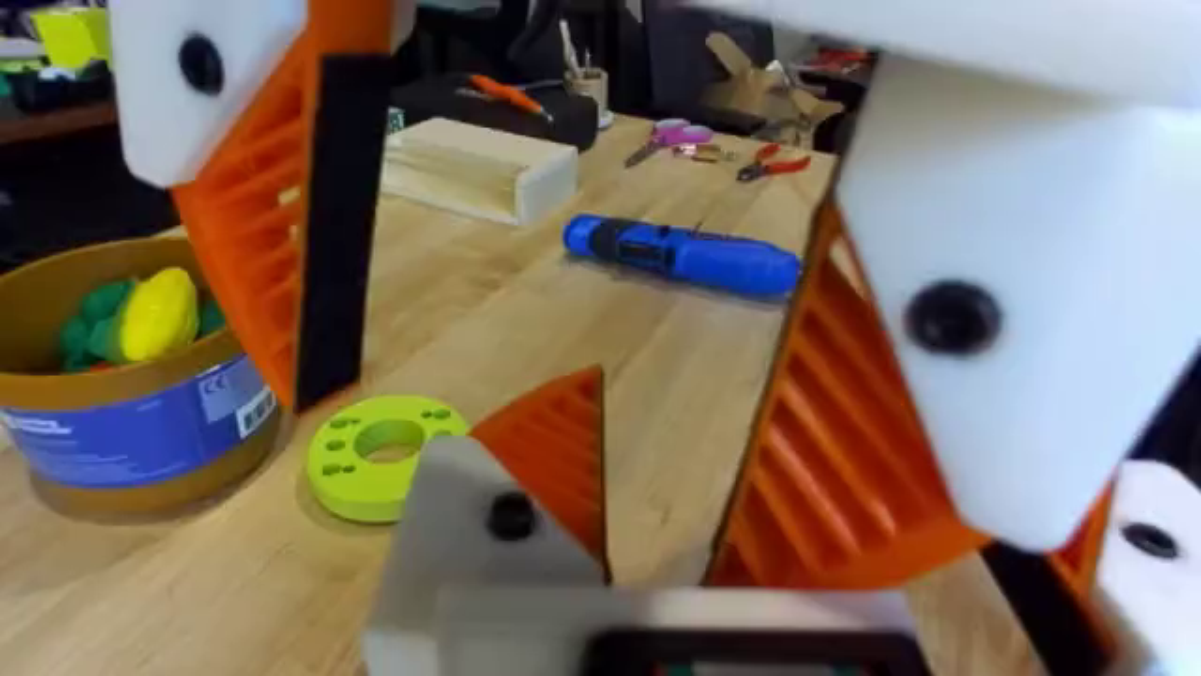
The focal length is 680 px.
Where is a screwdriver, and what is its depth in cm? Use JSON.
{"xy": [685, 254], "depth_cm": 57.1}
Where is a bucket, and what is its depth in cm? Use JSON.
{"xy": [113, 402], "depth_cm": 30.1}
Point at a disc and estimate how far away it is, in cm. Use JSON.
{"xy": [385, 451], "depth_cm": 39.6}
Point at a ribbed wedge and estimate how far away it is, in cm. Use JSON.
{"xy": [548, 460], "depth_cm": 14.0}
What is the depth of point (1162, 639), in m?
0.118
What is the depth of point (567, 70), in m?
0.948
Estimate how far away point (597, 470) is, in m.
0.147
